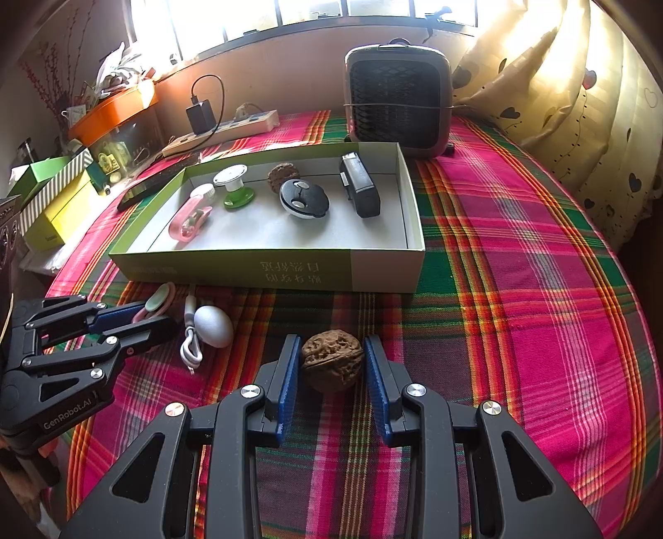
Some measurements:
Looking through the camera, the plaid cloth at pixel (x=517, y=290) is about 135mm away.
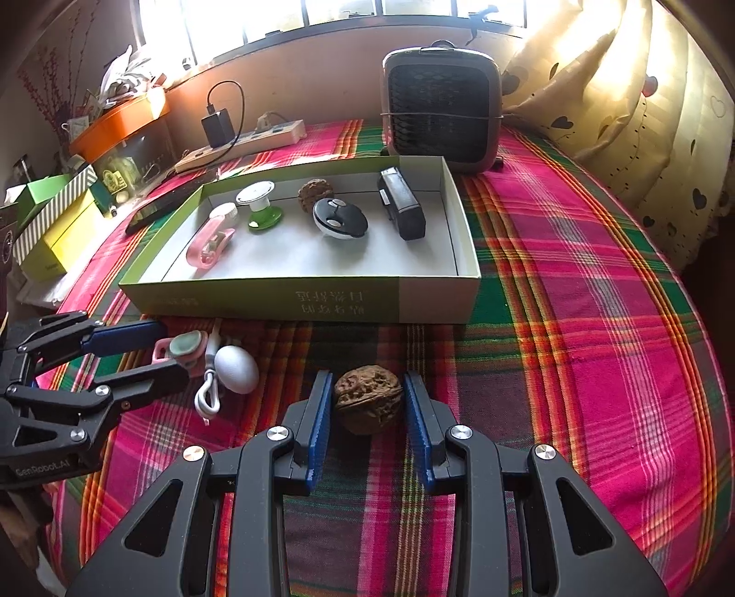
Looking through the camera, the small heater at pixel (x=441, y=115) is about 209mm away.
